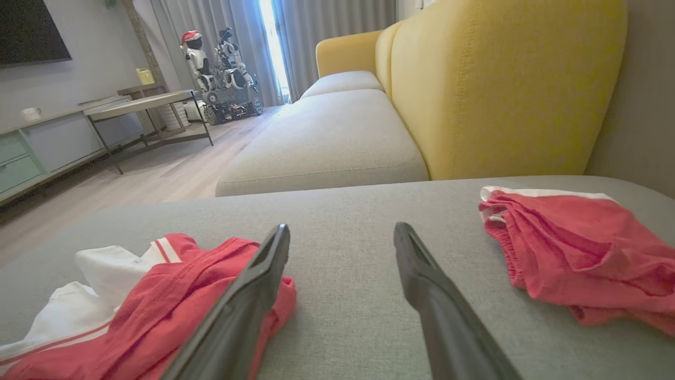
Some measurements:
In this picture, how far from the camera is point (82,200)?
roughly 166 centimeters

Depth-wise, which is further back, point (74,163) or point (588,103)?
point (74,163)

Point (424,176) — depth?
roughly 64 centimeters

